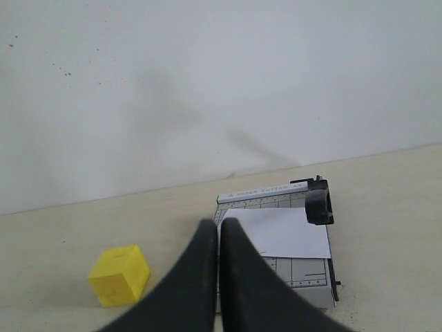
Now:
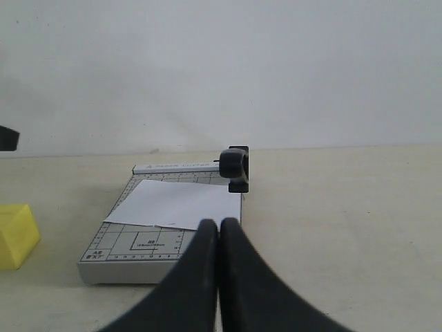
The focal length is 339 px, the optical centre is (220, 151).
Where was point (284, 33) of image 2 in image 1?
[342, 47]
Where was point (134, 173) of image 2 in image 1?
[218, 204]
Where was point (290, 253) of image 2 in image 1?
[384, 272]
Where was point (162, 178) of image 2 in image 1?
[245, 206]
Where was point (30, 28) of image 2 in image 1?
[111, 86]
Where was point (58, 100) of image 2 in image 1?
[141, 143]
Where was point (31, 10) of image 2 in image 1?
[110, 71]
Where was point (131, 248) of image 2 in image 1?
hidden
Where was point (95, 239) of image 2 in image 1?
hidden
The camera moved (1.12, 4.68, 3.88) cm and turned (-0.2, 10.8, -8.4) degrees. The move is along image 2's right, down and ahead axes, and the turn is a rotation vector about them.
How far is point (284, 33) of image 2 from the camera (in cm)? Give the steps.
In image 1: (342, 47)
Lens distortion: small
Corrected for the turn = (342, 47) rotated by (0.2, -10.8, 8.4) degrees = (287, 65)
Disparity in y = 65 - 33 = 32 px
Pixels from centre = 65 - 151 = -86 px
Depth = (focal length * move down - pixels from centre * move ahead) / disparity = (339 * 4.68 - (-86) * 3.88) / 32 = (1586.52 - (-333.68)) / 32 = 1920.2 / 32 = 60.0 cm
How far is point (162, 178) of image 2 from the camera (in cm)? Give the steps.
In image 1: (245, 206)
Lens distortion: small
Corrected for the turn = (245, 206) rotated by (0.2, -10.8, 8.4) degrees = (173, 203)
Disparity in y = 203 - 178 = 25 px
Pixels from centre = 203 - 151 = 52 px
Depth = (focal length * move down - pixels from centre * move ahead) / disparity = (339 * 4.68 - 52 * 3.88) / 25 = (1586.52 - 201.76) / 25 = 1384.76 / 25 = 55.4 cm
